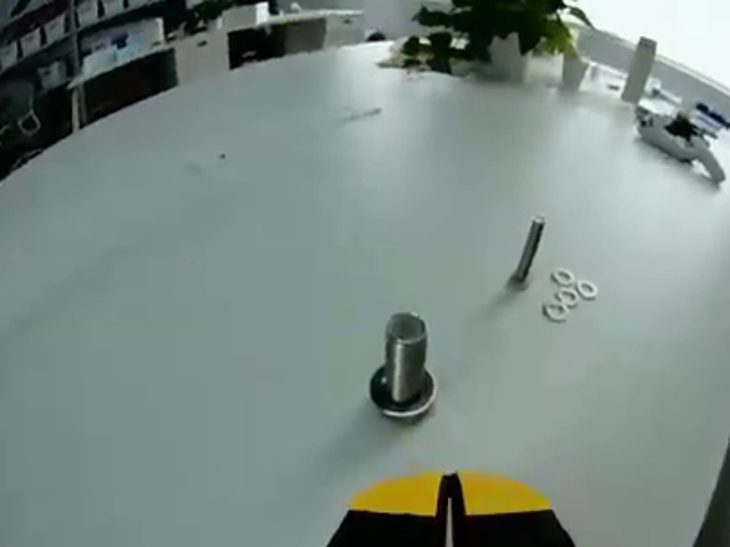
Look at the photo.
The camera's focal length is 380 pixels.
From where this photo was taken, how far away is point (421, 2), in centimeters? I'd estimate 274.3 centimeters.
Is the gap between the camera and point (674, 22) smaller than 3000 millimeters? yes
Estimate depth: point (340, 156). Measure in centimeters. Roughly 44.3 centimeters.
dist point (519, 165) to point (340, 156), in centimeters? Around 21.9 centimeters.
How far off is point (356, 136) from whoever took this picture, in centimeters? 49.2 centimeters.
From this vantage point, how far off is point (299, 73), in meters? Point (299, 73) sits about 0.810 meters away.
